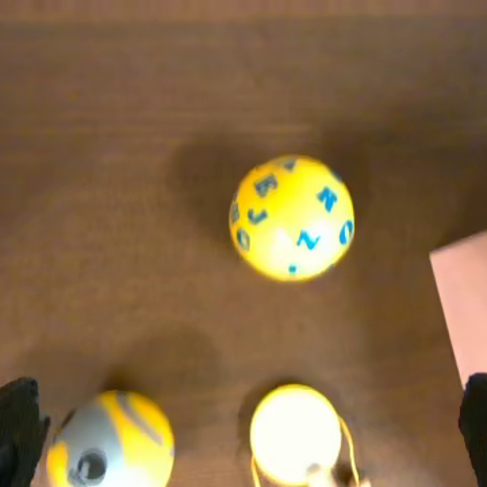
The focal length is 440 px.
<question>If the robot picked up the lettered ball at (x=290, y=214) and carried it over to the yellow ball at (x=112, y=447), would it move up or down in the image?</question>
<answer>down</answer>
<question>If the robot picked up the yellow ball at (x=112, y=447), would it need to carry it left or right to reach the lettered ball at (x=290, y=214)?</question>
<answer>right</answer>
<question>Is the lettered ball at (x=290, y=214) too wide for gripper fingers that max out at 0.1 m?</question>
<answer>no</answer>
